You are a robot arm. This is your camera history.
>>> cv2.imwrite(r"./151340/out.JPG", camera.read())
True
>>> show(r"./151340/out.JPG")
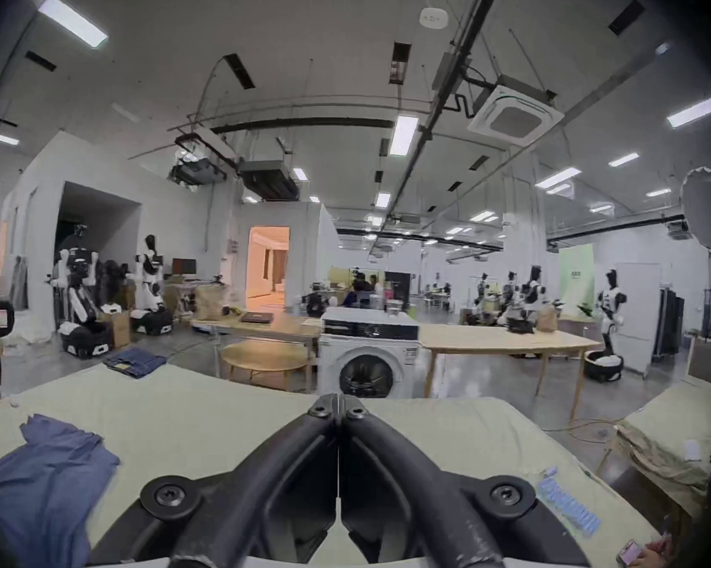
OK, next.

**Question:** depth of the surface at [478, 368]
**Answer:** Approximately 3.15 m.

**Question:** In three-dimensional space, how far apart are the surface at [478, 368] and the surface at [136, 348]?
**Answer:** Approximately 3.82 m.

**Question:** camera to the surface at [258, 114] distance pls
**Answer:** Approximately 4.74 m.

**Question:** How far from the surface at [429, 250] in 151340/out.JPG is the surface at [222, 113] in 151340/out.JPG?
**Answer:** Approximately 7.44 m.

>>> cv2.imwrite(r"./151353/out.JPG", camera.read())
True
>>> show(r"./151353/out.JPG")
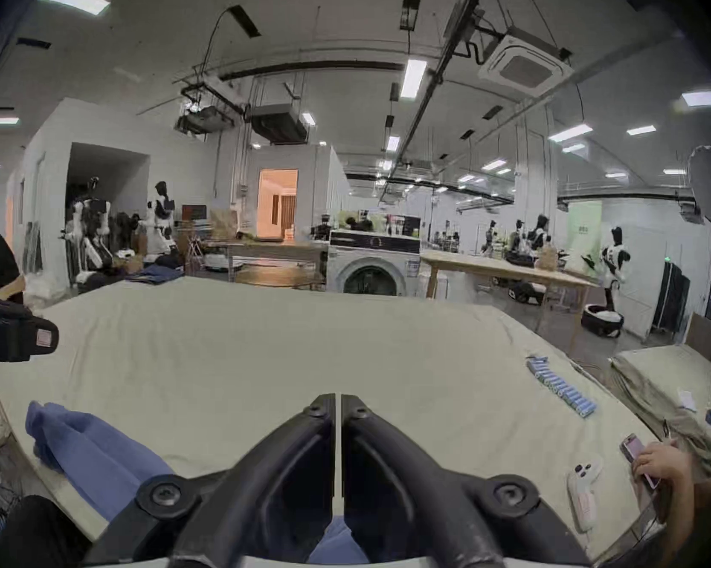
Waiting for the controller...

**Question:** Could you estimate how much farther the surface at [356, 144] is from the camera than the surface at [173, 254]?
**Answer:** Approximately 5.03 m.

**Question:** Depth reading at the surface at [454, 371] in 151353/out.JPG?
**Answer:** Approximately 0.54 m.

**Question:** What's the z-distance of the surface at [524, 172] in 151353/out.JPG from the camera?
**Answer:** Approximately 5.10 m.

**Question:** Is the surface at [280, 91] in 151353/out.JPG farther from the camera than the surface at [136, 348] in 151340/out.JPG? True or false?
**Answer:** True.

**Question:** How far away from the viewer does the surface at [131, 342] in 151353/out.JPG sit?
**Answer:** Approximately 0.43 m.

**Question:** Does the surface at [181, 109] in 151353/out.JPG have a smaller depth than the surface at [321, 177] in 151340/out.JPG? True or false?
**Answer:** True.

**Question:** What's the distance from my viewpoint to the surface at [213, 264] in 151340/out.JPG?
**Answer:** Approximately 5.49 m.

